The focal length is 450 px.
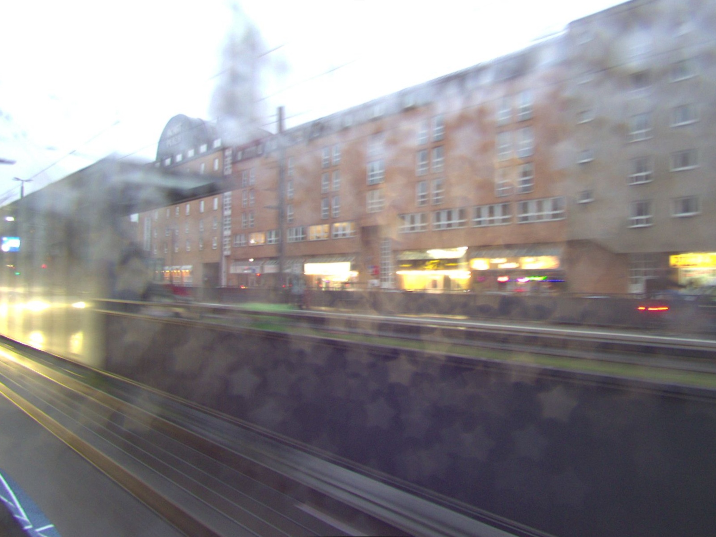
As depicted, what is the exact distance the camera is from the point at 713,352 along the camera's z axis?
8.38 metres

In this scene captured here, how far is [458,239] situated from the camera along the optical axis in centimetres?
3750

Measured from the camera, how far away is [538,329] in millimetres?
11353

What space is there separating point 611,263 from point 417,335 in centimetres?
2368

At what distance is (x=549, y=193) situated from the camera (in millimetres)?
32583

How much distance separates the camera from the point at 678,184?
26.9 meters

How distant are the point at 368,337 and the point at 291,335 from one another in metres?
2.25

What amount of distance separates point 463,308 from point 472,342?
3588mm

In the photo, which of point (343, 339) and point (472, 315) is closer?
point (343, 339)

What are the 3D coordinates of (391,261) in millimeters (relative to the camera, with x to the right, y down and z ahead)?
(3246, -649, 42432)

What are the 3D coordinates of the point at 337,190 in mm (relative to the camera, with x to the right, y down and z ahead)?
(-2271, -8528, 50547)

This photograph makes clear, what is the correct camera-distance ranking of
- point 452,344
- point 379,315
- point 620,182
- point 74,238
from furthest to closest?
1. point 620,182
2. point 379,315
3. point 452,344
4. point 74,238

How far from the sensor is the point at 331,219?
158ft

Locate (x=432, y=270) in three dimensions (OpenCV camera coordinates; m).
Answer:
(6.42, 0.19, 38.63)

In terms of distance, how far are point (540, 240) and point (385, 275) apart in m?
16.3

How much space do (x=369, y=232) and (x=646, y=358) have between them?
3672cm

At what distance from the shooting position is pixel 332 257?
49266mm

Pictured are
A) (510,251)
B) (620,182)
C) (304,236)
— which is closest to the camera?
(620,182)

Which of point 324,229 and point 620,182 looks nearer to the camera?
point 620,182

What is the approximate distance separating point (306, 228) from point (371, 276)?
1581cm

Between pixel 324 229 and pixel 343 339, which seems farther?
pixel 324 229

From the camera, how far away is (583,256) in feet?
103

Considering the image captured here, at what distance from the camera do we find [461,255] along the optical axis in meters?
37.4
